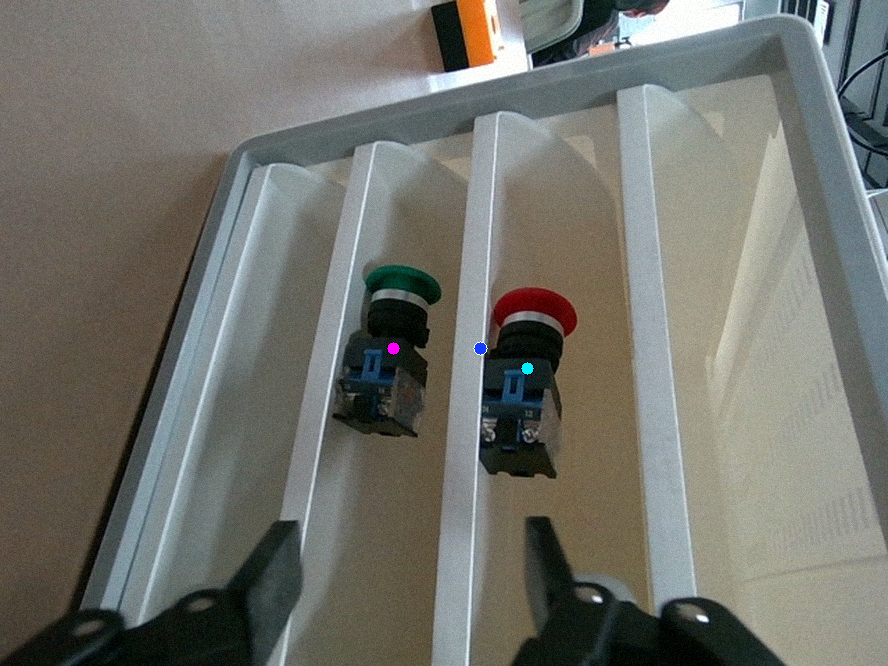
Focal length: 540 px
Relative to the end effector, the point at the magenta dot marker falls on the left.
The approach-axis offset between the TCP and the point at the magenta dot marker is 79 mm.
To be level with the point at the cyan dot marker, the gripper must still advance 50 mm.
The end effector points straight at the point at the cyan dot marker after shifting 41 mm to the right and 47 mm up.
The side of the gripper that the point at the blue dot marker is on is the right.
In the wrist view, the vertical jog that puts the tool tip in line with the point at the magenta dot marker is 51 mm up.
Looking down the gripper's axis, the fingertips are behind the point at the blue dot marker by 47 mm.
